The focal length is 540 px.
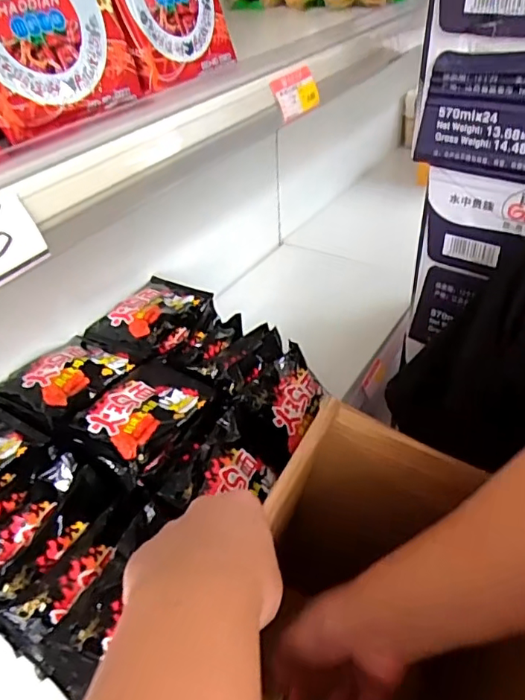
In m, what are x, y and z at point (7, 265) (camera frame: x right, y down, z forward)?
(-0.135, -0.045, 0.286)

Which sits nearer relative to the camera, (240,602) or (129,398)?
(240,602)

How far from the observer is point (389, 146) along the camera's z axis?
1.42m

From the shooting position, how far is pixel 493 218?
545 mm

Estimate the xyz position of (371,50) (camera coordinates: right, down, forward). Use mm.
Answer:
(131, -361, 632)

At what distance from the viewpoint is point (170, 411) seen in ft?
2.13

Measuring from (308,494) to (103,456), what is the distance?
0.24 metres

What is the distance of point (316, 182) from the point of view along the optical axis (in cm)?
149.4

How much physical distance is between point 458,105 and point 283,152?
37.43 inches

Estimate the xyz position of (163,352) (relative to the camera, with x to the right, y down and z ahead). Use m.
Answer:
(-0.144, 0.003, 0.790)

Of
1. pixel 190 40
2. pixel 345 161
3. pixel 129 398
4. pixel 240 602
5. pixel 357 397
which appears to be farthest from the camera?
pixel 345 161

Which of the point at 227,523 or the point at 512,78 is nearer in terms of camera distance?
the point at 227,523

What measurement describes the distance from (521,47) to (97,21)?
13.30 inches

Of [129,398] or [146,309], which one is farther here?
[146,309]

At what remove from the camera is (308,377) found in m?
0.76

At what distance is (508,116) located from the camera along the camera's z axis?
0.47 metres

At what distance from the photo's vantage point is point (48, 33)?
0.32 meters

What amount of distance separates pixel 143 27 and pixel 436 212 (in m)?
0.35

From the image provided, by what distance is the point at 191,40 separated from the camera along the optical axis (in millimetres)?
412

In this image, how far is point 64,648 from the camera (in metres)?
0.49

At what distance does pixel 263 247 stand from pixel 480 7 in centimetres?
77.3

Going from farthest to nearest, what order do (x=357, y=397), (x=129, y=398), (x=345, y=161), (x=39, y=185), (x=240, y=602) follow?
(x=345, y=161) > (x=357, y=397) > (x=129, y=398) > (x=39, y=185) > (x=240, y=602)

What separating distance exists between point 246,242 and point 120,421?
1.879 ft
